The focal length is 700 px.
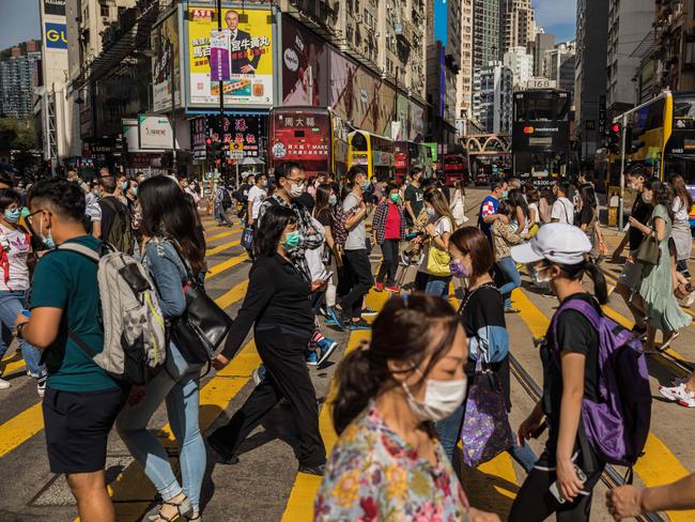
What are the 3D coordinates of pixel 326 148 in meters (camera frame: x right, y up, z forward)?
(-0.86, 4.63, 28.62)

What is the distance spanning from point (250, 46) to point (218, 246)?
2854 centimetres

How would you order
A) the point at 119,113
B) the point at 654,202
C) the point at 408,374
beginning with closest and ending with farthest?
the point at 408,374 < the point at 654,202 < the point at 119,113

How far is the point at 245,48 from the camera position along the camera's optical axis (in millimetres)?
44031

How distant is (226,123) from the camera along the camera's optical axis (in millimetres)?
44875

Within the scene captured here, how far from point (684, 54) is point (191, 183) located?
37.4m

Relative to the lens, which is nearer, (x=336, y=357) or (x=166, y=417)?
(x=166, y=417)

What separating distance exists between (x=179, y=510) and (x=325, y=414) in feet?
7.25

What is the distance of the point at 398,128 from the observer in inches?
2926

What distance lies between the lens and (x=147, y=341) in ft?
10.8

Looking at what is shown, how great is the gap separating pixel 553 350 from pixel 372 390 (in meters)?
1.26

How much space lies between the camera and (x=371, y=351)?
201cm

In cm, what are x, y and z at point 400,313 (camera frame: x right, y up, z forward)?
(15, -15, 198)

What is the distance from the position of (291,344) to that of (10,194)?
382 centimetres

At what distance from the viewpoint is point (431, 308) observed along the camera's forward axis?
2.01 m

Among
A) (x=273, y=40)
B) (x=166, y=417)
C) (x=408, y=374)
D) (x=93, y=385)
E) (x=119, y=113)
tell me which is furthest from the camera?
(x=119, y=113)

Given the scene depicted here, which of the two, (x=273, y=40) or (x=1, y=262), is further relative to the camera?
(x=273, y=40)

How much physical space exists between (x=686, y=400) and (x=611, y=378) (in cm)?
381

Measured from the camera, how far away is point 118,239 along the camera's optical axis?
8.72m

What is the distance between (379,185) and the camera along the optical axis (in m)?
24.1

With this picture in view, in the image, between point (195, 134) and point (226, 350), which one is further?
point (195, 134)

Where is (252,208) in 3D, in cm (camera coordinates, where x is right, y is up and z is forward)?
(-191, 107, 1407)

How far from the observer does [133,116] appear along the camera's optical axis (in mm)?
60312
